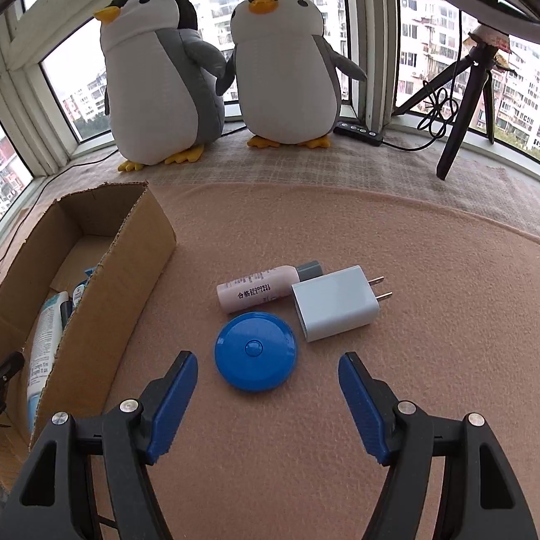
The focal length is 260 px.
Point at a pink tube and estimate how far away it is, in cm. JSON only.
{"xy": [262, 289], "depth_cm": 16.4}
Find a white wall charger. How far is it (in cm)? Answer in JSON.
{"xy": [335, 303], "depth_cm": 14.7}
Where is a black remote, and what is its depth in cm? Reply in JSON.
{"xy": [357, 133], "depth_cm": 27.8}
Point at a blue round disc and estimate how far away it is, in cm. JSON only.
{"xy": [256, 351], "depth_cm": 14.7}
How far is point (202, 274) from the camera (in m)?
0.198
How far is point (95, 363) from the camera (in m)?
0.135
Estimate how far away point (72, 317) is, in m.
0.112
